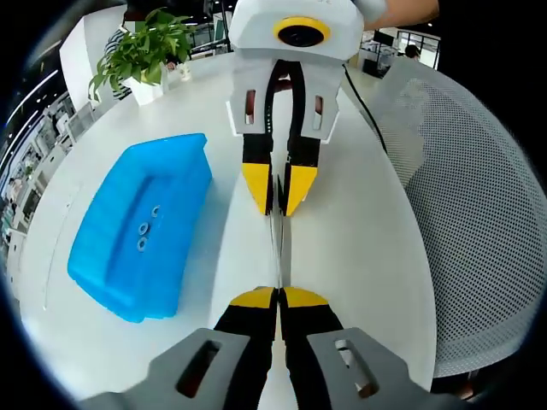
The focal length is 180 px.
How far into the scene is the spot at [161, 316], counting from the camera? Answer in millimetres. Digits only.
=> 89
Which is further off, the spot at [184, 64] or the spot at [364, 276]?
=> spot at [184, 64]
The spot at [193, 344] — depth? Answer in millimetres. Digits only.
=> 44
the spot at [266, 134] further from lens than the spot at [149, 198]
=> No
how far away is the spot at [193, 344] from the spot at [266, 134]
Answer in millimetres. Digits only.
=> 128
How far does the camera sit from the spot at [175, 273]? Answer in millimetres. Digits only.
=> 113
